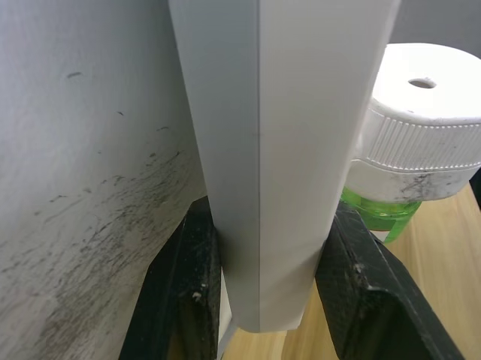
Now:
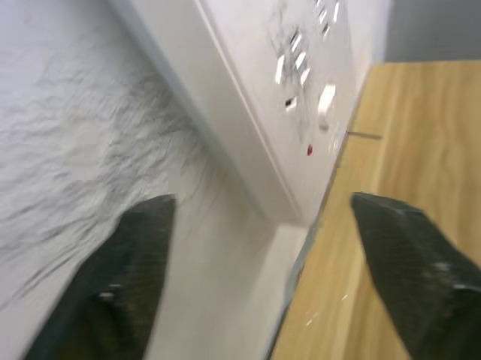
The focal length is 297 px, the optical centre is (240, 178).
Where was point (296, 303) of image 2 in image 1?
out of view
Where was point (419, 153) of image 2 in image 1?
hidden
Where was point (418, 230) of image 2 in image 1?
on the gripper
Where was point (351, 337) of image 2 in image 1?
out of view
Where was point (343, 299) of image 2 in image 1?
out of view
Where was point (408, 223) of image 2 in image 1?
on the gripper
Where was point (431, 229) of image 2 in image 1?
on the gripper
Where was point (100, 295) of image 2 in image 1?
on the gripper
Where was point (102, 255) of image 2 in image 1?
on the gripper
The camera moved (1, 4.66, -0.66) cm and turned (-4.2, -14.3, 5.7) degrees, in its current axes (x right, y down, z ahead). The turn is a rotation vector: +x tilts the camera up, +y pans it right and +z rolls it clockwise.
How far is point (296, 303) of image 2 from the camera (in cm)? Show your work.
Same point in image 1: out of view, so can't triangulate
Estimated depth ≈ 28.2 cm
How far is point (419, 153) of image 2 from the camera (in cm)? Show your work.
Same point in image 1: hidden, so can't triangulate
Estimated depth ≈ 37.4 cm
